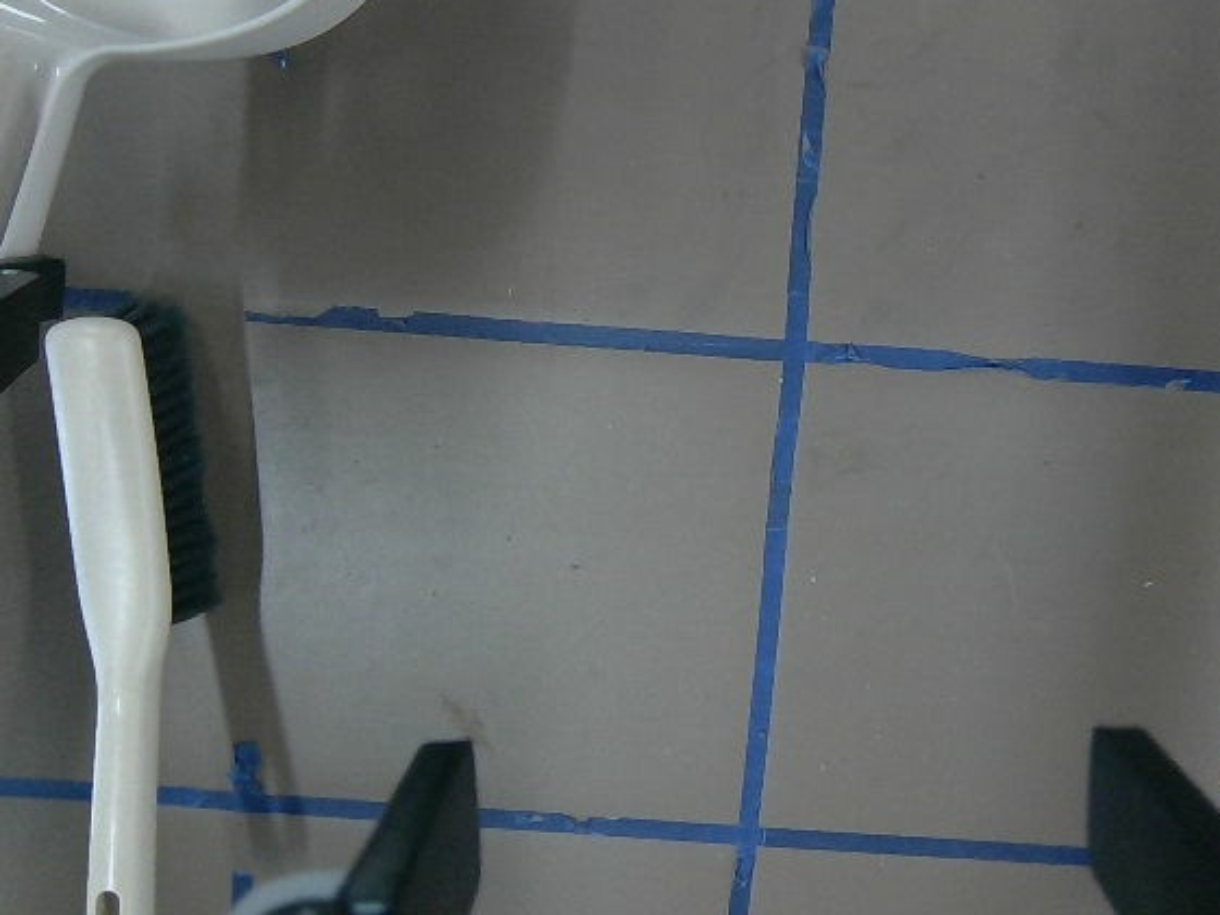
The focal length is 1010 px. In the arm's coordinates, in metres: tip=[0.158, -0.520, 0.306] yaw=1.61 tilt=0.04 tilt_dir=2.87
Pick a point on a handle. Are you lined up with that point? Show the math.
Handle: at (109, 453)
Where the gripper would land: (719, 472)
Offset right in the picture ~ -0.247 m
Offset up in the picture ~ 0.023 m
Picture right, in the arm's axes = (cos(yaw), sin(yaw)) = (cos(1.61), sin(1.61)) = (-0.039, 0.999)
Picture up, in the arm's axes = (-sin(yaw), cos(yaw)) = (-0.999, -0.039)
Move = offset right * picture right + offset up * picture up = -0.247 * (-0.039, 0.999) + 0.023 * (-0.999, -0.039) = (-0.013, -0.248) m
New position = tip + move = (0.158, -0.520) + (-0.013, -0.248) = (0.145, -0.768) m
Length of the move = sqrt((-0.013)**2 + (-0.248)**2) = 0.248 m
Lined up (within 0.02 m)? 0.248 >= 0.02, so no
